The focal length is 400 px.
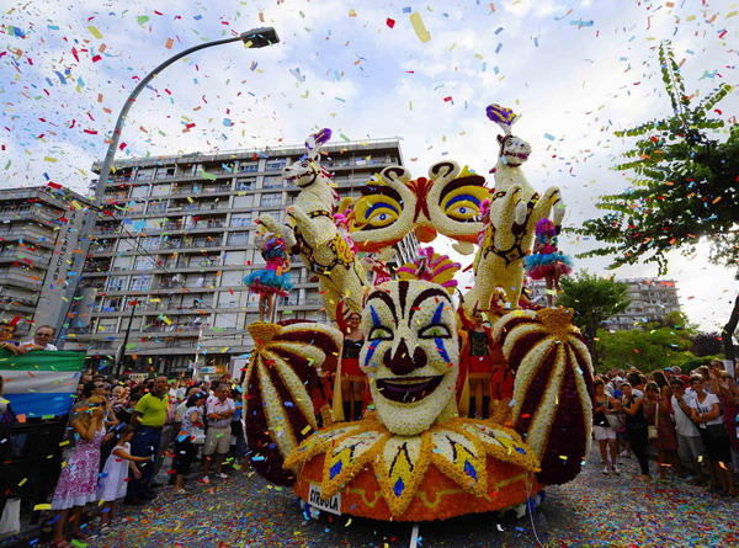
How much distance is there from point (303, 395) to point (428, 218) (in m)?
2.95

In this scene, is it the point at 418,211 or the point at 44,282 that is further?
the point at 418,211

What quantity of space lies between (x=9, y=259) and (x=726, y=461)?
36923 millimetres

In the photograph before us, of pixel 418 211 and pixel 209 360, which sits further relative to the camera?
pixel 209 360

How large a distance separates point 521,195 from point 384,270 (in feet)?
7.00

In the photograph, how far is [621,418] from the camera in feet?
20.5

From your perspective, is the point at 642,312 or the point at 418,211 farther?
the point at 642,312

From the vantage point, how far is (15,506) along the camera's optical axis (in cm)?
330

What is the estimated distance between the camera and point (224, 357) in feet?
85.8

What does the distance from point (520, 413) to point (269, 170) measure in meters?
29.7

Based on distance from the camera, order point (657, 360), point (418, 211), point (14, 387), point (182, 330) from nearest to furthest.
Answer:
point (14, 387), point (418, 211), point (657, 360), point (182, 330)

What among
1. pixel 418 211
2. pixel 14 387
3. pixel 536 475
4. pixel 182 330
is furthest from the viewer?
pixel 182 330

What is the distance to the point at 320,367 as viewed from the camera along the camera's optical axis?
4.09 metres

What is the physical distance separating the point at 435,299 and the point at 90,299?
3.91m

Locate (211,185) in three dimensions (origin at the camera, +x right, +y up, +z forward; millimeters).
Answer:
(-12549, 7032, 31438)

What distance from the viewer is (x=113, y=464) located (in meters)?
4.15

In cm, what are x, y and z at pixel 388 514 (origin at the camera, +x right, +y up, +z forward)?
(14, -178, 295)

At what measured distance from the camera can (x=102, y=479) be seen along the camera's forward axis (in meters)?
4.04

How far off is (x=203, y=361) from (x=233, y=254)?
759 cm

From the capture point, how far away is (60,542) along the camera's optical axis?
3248mm

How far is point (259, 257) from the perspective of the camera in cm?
2742

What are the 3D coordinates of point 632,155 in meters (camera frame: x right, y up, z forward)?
(4.68, 2.10, 7.05)

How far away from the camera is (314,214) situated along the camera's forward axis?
445 centimetres
